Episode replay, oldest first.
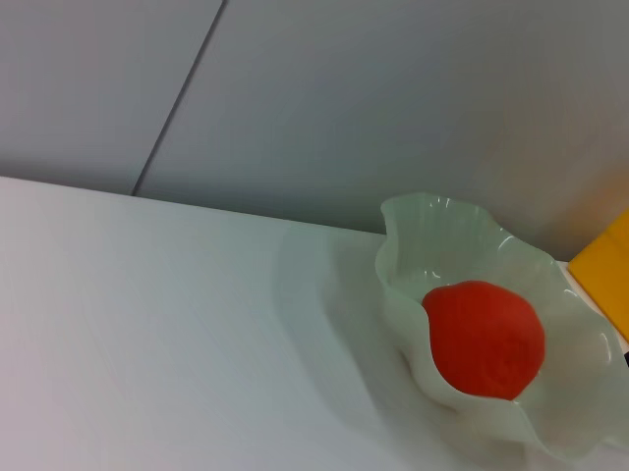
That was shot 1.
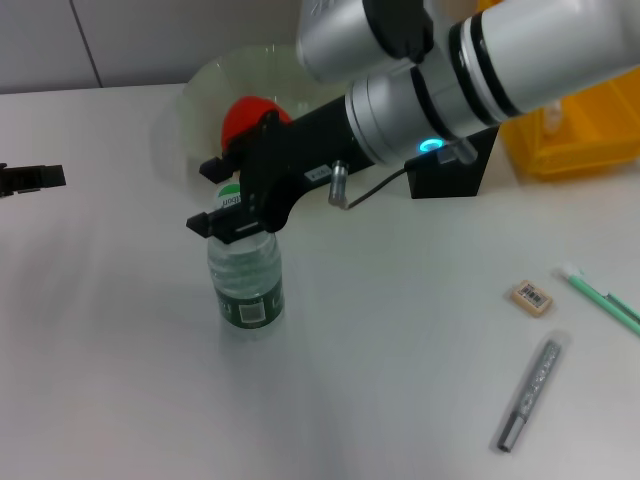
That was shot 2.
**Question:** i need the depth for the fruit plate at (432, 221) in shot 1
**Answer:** Approximately 0.462 m.

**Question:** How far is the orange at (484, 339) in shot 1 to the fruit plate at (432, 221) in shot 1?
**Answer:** Approximately 0.122 m.

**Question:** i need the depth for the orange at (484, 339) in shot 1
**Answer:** Approximately 0.367 m.

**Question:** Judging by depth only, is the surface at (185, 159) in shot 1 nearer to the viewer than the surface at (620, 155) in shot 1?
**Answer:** Yes.

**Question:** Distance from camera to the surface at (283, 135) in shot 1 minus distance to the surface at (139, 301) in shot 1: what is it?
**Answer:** Approximately 0.090 m.

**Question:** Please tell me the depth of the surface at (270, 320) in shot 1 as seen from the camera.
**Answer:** Approximately 0.358 m.

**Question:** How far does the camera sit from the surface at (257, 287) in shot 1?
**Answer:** Approximately 0.372 m.

